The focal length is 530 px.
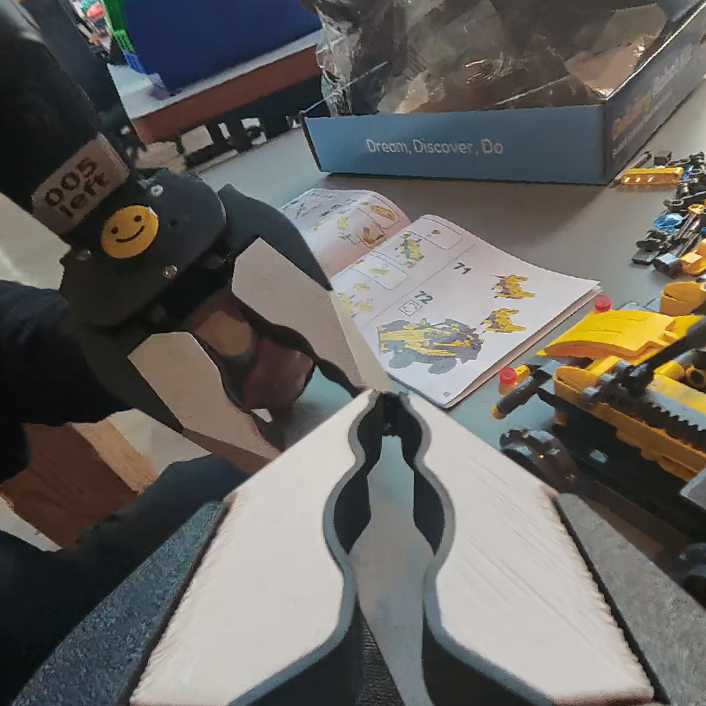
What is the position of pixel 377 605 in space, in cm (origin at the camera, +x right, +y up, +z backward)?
(1.0, -10.2, -20.0)

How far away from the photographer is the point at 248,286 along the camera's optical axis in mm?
219

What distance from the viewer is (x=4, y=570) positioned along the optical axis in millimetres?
293

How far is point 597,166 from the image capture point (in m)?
0.41

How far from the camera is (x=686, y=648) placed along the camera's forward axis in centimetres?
6.1

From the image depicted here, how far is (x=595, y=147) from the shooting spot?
400mm

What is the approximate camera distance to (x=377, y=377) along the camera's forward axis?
196 mm

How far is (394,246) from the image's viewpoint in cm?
41.0

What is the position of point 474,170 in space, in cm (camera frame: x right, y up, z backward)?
(10.7, 15.0, -48.6)

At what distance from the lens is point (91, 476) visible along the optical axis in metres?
1.02

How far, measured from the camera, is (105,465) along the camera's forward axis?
1022mm
